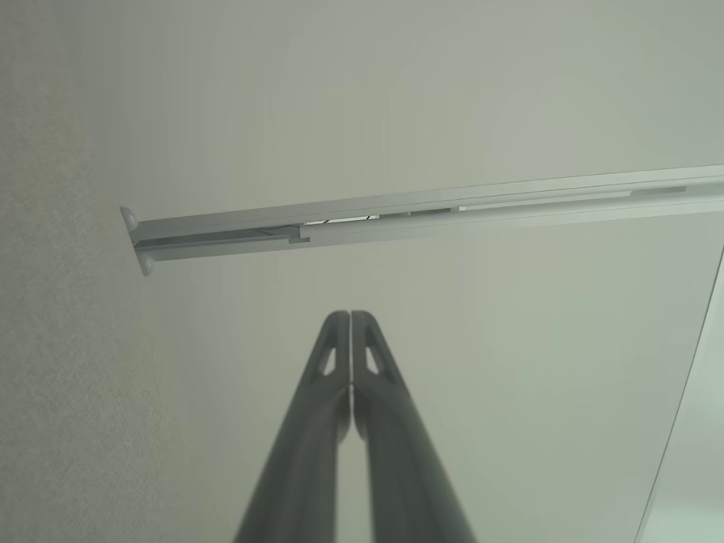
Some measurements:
[INFO] camera range to the spot at (486, 202): 0.710 metres.
[INFO] the spot at (210, 429) distance from viewpoint: 0.799 metres.
[INFO] distance camera to the spot at (317, 208): 0.668 metres.
